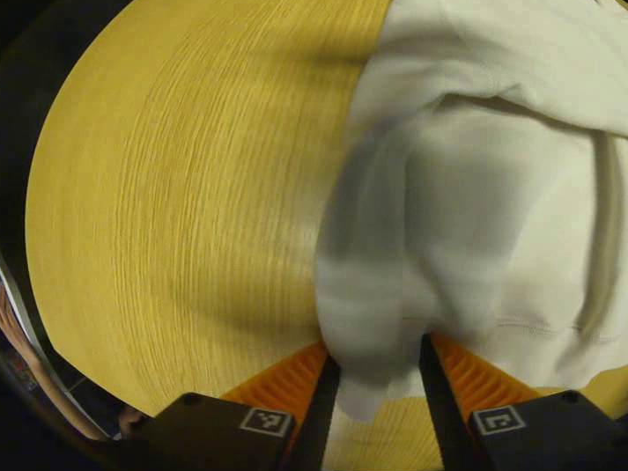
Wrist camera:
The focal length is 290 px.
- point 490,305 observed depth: 11.5 centimetres
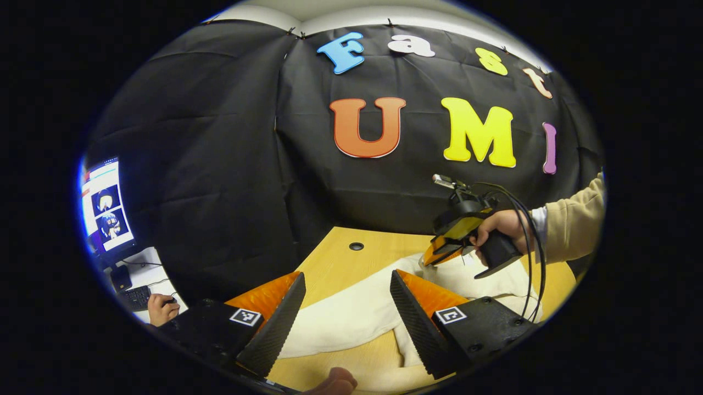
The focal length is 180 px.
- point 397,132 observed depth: 61.2 centimetres
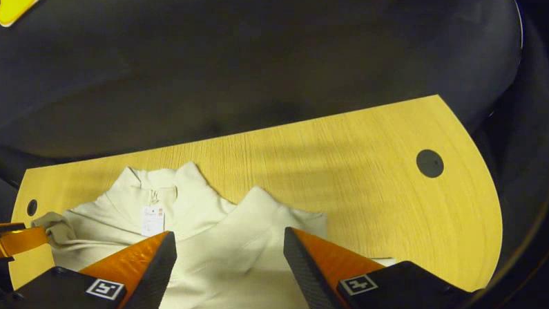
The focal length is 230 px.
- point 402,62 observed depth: 30.0 centimetres
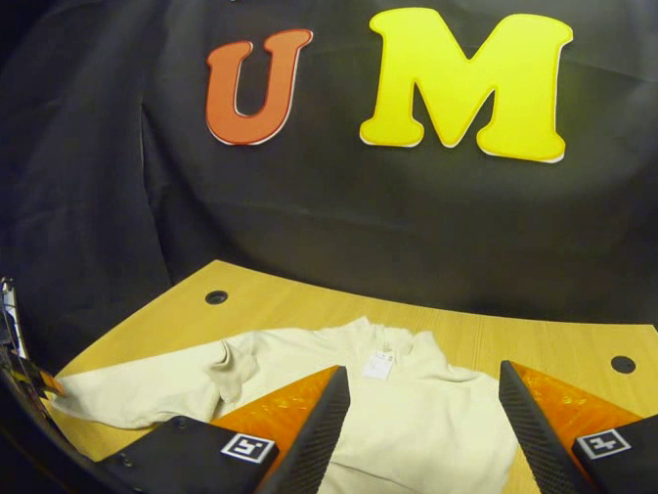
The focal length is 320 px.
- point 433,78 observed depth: 44.3 centimetres
